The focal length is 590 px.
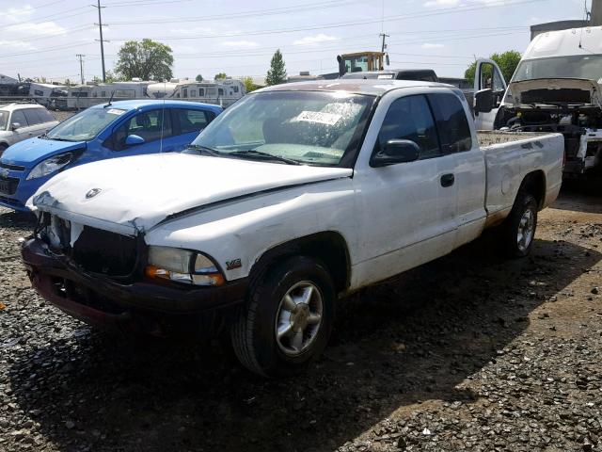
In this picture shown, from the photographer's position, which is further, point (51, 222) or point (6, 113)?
point (6, 113)

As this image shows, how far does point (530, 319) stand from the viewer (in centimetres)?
477

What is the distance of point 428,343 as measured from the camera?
430 centimetres

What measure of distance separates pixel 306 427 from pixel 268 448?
0.27 m

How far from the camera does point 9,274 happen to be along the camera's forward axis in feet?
18.9

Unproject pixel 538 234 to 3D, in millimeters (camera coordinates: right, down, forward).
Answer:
(3048, 115, 7613)

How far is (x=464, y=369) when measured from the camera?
12.7 feet

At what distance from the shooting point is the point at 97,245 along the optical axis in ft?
11.1

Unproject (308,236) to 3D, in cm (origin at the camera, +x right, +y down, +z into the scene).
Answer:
(4, 7, 362)

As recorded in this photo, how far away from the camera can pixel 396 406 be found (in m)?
3.41

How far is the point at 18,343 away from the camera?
4.12 metres

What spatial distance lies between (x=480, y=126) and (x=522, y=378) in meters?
10.1

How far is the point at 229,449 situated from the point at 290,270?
1.02 metres

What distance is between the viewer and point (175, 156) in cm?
449

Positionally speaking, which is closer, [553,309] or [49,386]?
[49,386]

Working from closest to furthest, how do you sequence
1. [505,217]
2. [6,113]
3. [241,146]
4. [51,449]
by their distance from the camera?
[51,449]
[241,146]
[505,217]
[6,113]

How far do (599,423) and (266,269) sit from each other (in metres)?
2.03

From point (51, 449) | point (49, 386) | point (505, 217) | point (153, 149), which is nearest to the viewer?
point (51, 449)

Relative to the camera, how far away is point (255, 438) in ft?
10.1

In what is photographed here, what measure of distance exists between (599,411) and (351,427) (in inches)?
56.9

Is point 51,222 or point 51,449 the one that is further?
point 51,222

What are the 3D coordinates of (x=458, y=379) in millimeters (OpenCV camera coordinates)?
(993, 970, 3740)

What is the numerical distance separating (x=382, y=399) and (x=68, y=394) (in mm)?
1830
